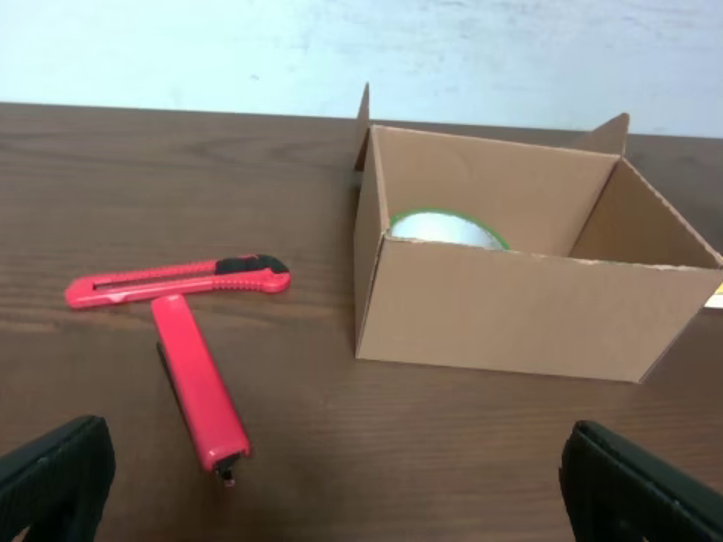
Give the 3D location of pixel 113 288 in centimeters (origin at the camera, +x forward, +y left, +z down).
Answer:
(31.7, 16.6, 1.2)

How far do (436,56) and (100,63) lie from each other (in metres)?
0.39

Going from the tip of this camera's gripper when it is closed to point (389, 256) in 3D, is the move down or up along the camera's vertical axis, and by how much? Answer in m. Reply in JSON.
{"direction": "up", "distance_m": 0.041}

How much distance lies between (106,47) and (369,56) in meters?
0.30

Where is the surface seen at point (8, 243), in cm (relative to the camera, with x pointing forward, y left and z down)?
(34.8, 26.3, -2.1)

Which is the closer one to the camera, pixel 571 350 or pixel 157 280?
pixel 571 350

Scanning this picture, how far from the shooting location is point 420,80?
607mm

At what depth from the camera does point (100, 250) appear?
1.171ft

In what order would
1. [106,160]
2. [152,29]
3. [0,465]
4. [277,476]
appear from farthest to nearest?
[152,29], [106,160], [277,476], [0,465]

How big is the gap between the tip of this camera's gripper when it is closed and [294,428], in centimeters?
18.3

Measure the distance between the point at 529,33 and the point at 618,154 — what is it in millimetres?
296

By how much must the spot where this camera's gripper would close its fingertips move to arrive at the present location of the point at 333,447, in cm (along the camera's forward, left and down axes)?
(16.7, 0.9, 6.1)

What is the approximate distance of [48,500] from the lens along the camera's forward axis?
0.247 ft

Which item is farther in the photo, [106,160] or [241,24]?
[241,24]

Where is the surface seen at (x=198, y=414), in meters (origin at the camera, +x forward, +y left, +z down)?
(0.227, 0.078, 0.068)

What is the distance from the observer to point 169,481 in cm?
23.3

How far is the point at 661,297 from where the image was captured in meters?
0.28

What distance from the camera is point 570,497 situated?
0.313ft

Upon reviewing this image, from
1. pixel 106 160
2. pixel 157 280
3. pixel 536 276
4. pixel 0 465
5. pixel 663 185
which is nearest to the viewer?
pixel 0 465

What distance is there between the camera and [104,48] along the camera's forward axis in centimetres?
52.0

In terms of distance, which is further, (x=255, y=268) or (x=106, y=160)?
(x=106, y=160)

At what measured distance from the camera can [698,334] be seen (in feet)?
1.25

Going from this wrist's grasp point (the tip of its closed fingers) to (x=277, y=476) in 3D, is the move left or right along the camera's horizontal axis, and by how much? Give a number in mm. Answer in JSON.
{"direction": "left", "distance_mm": 36}

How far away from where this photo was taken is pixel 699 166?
64.5 cm

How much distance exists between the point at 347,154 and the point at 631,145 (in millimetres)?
404

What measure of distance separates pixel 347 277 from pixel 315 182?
143mm

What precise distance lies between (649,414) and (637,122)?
1.739 ft
